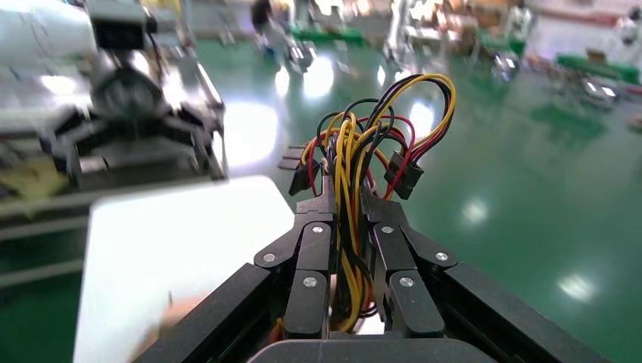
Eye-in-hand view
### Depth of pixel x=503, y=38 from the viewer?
576.2 cm.

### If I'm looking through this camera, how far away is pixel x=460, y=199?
268.9 cm.

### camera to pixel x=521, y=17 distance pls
552.5 cm.

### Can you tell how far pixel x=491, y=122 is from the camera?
419.3 cm.

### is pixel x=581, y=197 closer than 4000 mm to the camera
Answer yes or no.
Yes.

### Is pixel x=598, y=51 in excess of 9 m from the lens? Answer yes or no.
No.

